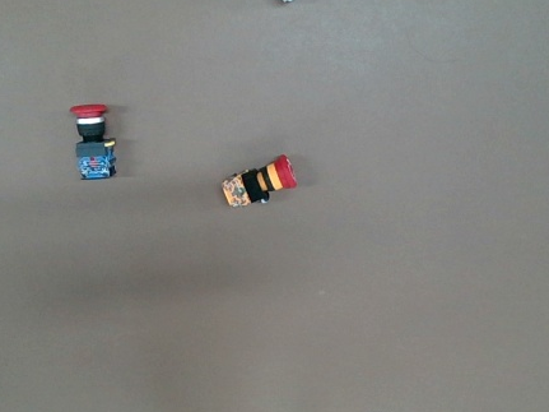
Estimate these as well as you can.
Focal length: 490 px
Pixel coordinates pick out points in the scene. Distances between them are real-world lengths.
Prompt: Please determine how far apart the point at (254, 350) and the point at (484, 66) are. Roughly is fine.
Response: distance from the point at (254, 350) to the point at (484, 66) is roughly 16 in

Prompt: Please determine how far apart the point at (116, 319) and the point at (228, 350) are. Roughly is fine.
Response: distance from the point at (116, 319) to the point at (228, 350) is roughly 6 in

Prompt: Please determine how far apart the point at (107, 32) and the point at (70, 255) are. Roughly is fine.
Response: distance from the point at (107, 32) to the point at (70, 255) is roughly 10 in

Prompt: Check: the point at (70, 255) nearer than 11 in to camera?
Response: No

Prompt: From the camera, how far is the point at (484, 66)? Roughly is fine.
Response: The range from the camera to the point at (484, 66) is 21 in.

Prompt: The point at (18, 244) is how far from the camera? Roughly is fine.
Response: Looking through the camera, the point at (18, 244) is about 23 in away.

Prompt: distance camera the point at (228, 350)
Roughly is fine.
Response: The point at (228, 350) appears at a camera distance of 24 in.

